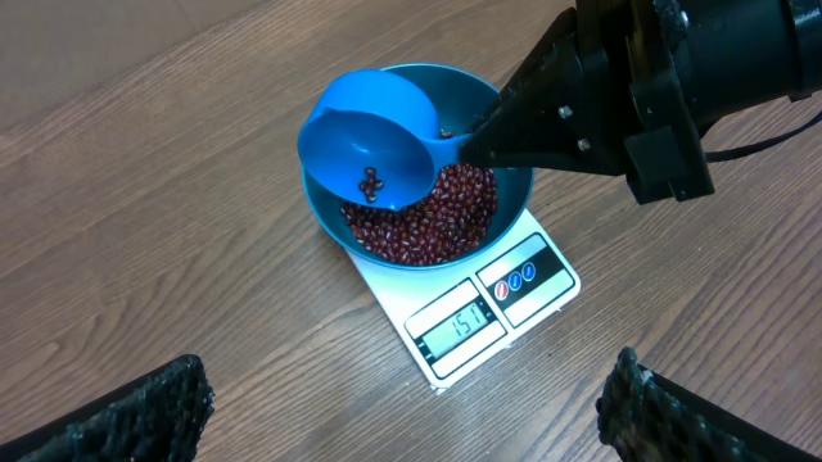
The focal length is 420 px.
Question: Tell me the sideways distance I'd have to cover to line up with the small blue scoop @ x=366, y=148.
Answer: 0.029 m left

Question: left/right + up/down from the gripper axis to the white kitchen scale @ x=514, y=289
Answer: 0.085 m right, 0.124 m down

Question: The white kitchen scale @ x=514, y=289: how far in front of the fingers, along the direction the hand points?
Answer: 0.222 m

